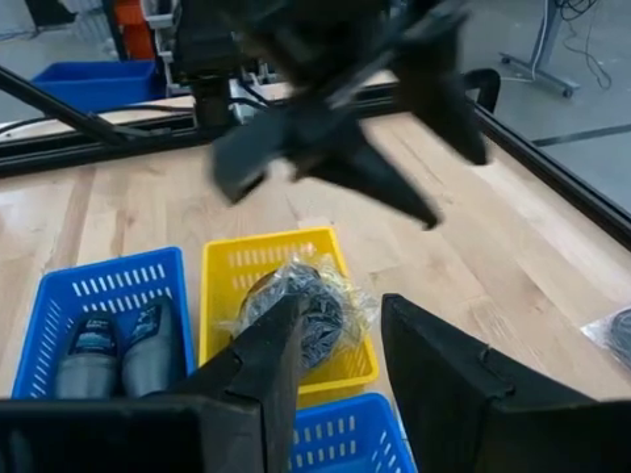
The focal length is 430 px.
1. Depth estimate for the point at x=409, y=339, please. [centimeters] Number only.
8.5
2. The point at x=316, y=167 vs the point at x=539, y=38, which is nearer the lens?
point at x=316, y=167
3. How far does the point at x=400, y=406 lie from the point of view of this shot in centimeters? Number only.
9.1
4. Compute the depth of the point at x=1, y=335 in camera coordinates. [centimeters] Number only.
35.9
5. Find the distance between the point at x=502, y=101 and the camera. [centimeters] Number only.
273.9
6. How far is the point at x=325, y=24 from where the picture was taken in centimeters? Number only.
19.2
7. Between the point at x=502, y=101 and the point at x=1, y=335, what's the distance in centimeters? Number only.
294.5
